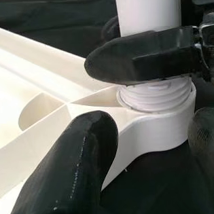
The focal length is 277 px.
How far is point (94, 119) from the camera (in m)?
0.09
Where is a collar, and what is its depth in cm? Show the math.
Pixel: (157, 96)
Edge pixels: (120, 103), (192, 90)
Span in pixels = sqrt((192 - 120)^2 + (103 - 90)^2) = 73 px
Physical span ≈ 4.9 cm
Distance = focal length * physical span / span in pixels = 277 * 4.9 / 73 = 18.6 cm
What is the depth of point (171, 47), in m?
0.13
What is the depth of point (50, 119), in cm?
18.7
